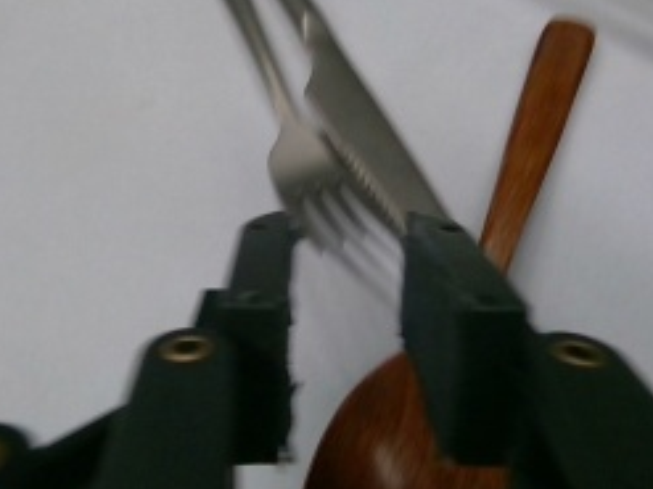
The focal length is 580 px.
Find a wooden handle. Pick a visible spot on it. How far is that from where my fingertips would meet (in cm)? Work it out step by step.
Where the fingertips would meet: at (335, 258), depth ≈ 11.2 cm
Wooden handle: at (564, 46), depth ≈ 17.6 cm
Ahead = object depth − fingertip depth = 17.6 − 11.2 = 6.4 cm
Right of the fingertips ≈ 7.6 cm
Down from the fingertips ≈ -6.1 cm
Straight-line distance = √(ahead² + right² + down²) = √(6.4² + 7.6² + (-6.1)²) = 11.7 cm
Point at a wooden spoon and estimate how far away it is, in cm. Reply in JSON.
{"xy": [382, 485], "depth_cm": 9.3}
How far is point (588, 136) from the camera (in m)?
0.166
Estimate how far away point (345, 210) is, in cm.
16.4
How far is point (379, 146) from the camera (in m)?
0.171
